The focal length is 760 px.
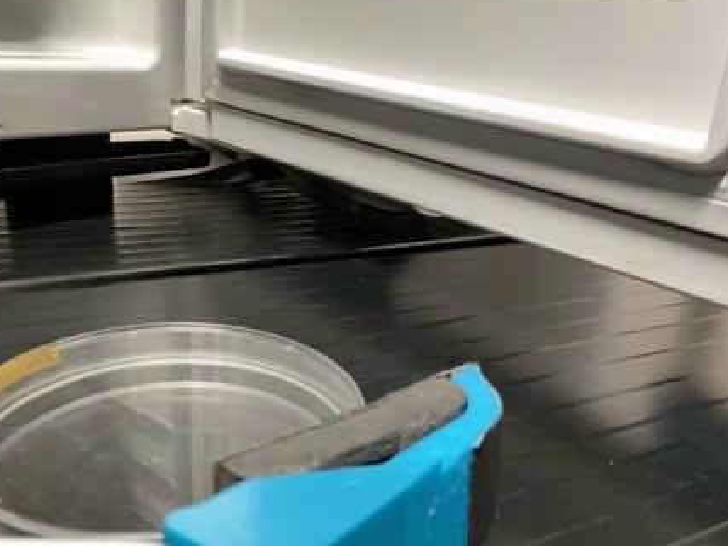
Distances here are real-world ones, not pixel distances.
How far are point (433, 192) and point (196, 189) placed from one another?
0.204 meters

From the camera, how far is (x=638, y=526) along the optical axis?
0.186 meters

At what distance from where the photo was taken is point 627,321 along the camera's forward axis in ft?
1.031

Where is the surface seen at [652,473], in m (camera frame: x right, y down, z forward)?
(0.079, 0.055, 0.208)

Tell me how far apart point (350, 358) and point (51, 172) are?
200mm

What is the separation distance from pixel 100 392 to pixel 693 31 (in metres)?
0.194

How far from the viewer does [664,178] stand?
0.757 ft

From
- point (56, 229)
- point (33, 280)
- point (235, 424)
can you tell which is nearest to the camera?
point (235, 424)

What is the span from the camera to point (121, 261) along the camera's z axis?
334 millimetres

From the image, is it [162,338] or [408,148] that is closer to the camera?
[162,338]

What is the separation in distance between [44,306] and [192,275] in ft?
0.214

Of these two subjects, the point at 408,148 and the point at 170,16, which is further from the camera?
the point at 170,16

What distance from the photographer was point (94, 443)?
19.2cm

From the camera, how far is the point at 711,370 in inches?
10.86

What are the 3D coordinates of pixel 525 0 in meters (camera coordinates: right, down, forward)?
(0.054, -0.091, 0.259)

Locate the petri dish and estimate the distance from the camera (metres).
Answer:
[129, 412], 0.204 metres

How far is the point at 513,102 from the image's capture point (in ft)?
0.878

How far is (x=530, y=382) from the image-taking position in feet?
0.837
